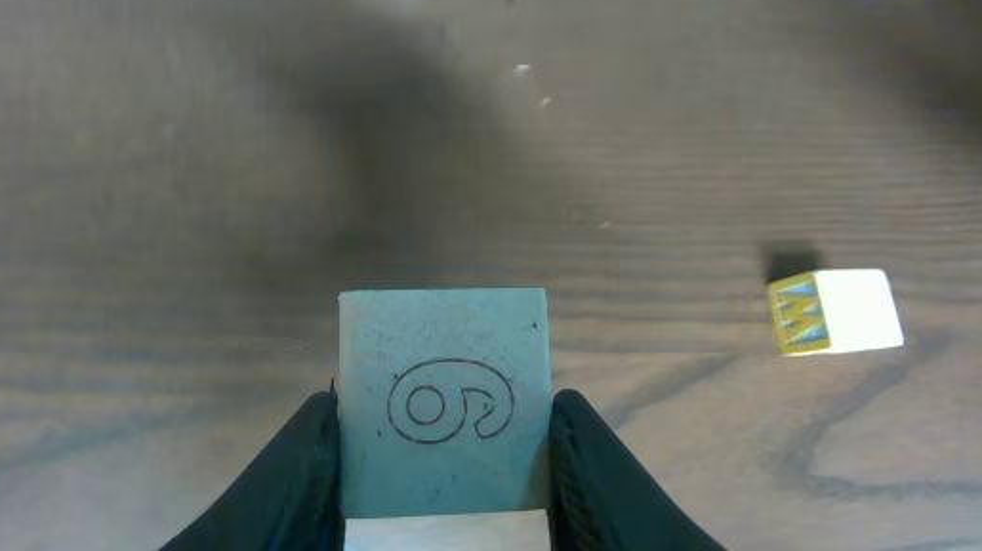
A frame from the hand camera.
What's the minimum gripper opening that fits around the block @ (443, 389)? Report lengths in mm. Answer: Somewhere near 29 mm.
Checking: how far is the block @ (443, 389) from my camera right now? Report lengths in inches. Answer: Depth: 3.3 in.
